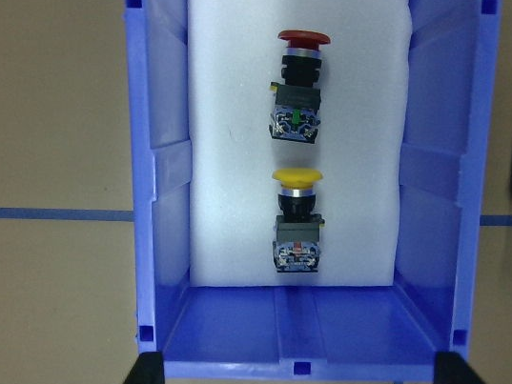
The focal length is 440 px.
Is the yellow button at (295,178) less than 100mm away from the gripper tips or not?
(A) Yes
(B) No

(B)

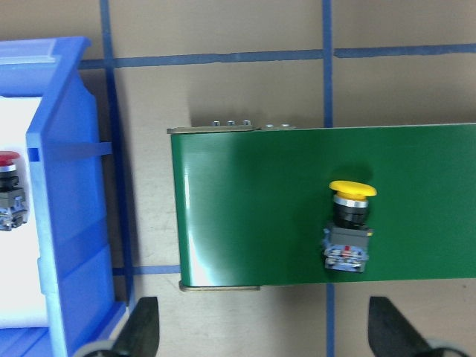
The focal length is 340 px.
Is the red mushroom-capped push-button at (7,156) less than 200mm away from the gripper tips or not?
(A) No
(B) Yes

(A)

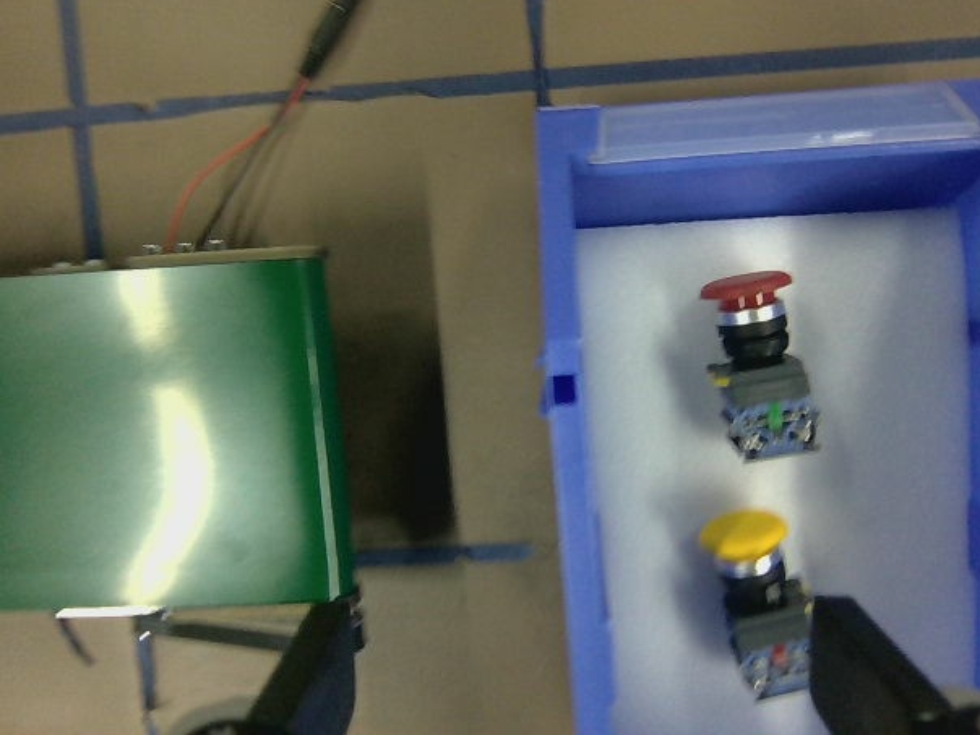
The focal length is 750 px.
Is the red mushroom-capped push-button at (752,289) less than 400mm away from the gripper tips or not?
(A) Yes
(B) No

(A)

